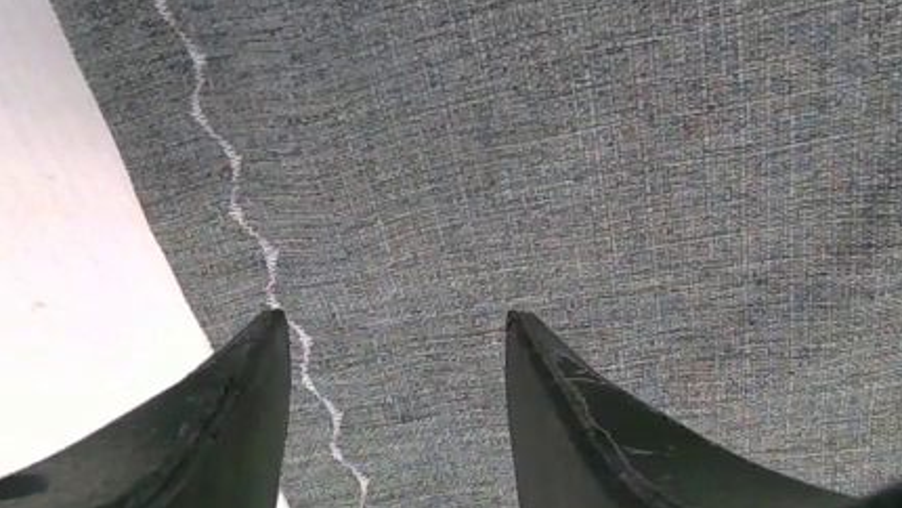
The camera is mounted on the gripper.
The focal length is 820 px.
Prompt: How far must the jaws travel forward to reach the level of the dark grey cloth at pixel (655, 38)?
Options: 72 millimetres | 16 millimetres | 34 millimetres
Response: 34 millimetres

Prompt: My fingers vs the dark grey cloth at pixel (655, 38): how far apart, left to right?
Options: 45 millimetres to the left | 45 millimetres to the right
Response: 45 millimetres to the right

